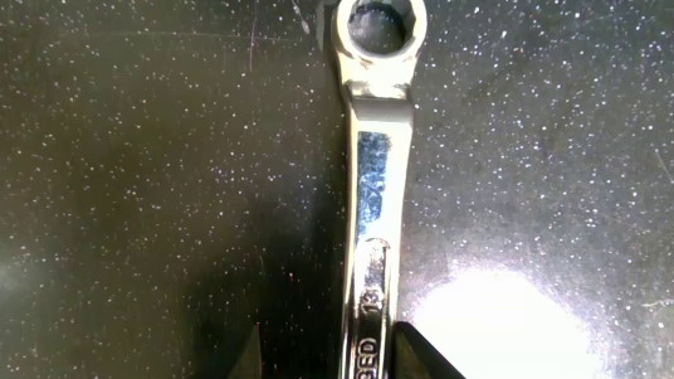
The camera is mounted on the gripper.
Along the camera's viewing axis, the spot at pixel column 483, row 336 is 4.2 inches out.
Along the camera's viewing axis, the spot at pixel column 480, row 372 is 4.2 inches out.
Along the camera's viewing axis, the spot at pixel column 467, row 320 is 4.2 inches out.
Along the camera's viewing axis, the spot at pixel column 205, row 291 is 4.0 inches out.
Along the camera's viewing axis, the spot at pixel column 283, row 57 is 4.2 inches out.
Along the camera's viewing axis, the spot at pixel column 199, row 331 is 4.0 inches out.
